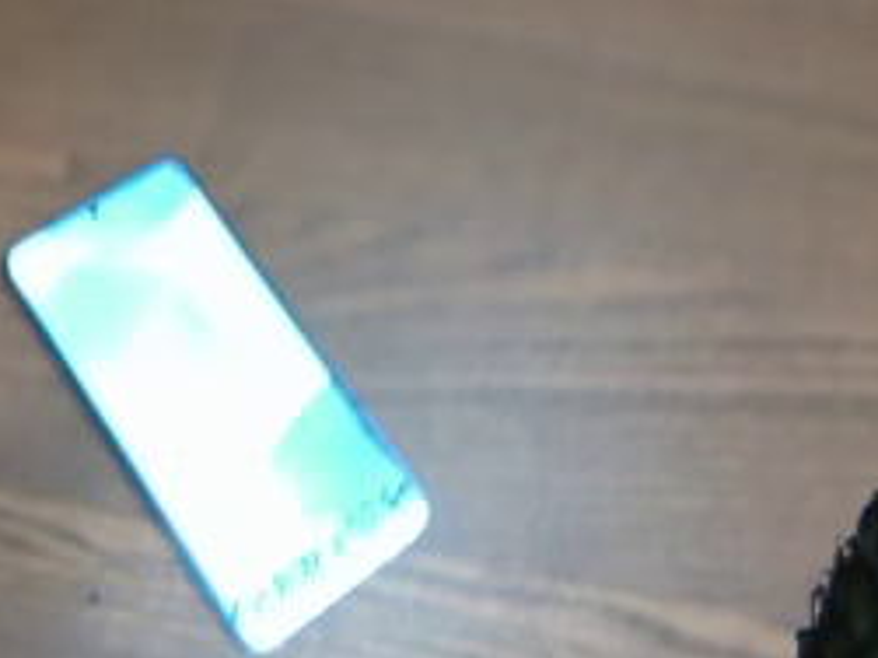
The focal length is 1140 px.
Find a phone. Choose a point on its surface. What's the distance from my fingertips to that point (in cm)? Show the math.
Where the fingertips would meet: pixel (292, 582), depth ≈ 9.5 cm
Phone: pixel (281, 488), depth ≈ 37.7 cm
Ahead = object depth - fingertip depth = 37.7 - 9.5 = 28.2 cm
Right of the fingertips ≈ -0.7 cm
Down from the fingertips ≈ 6.8 cm
Straight-line distance = √(ahead² + right² + down²) = √(28.2² + (-0.7)² + 6.8²) = 29.0 cm
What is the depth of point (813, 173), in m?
0.468
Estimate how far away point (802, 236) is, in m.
0.456
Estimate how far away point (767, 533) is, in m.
0.404
